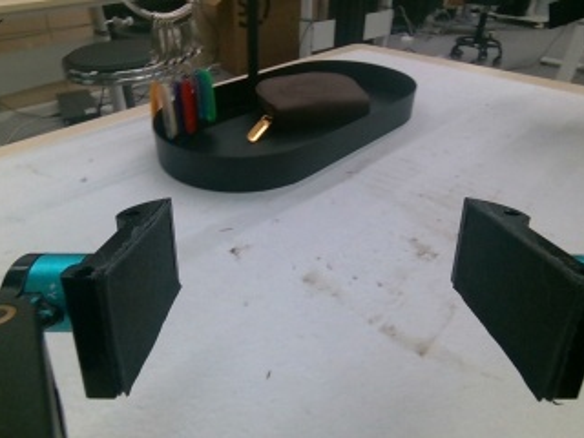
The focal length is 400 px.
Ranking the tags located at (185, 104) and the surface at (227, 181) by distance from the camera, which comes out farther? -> The tags located at (185, 104).
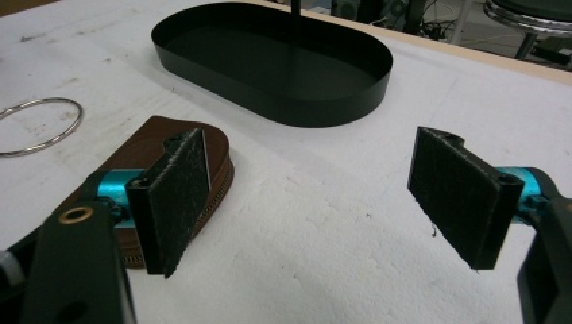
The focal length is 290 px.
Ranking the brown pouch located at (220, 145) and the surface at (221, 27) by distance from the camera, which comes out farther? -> The surface at (221, 27).
